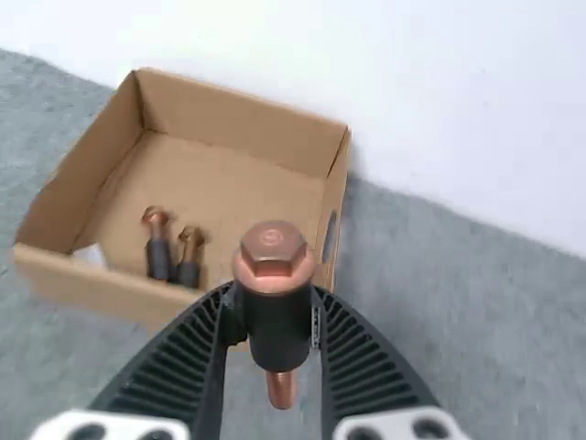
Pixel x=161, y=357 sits 0.09m from the camera.
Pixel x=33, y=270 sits 0.25m from the camera.
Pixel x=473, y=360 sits 0.34m from the camera.
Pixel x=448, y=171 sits 0.41m from the camera.
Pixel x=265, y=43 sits 0.36m from the camera.
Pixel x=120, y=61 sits 0.41m from the camera.
